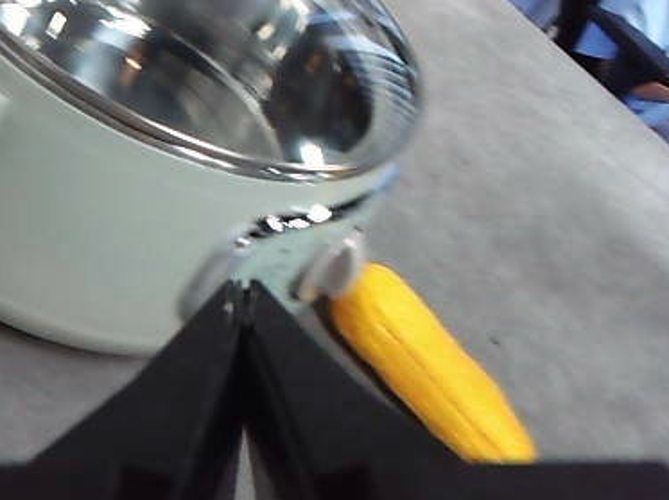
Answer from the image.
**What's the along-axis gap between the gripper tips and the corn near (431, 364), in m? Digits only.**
0.249

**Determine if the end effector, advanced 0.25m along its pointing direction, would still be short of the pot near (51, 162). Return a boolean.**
false

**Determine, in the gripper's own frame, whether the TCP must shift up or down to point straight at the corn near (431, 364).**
down

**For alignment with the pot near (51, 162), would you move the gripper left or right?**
left

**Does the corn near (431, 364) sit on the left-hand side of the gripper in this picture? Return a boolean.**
false

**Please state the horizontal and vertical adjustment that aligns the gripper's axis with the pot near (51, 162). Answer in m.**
left by 0.066 / down by 0.033

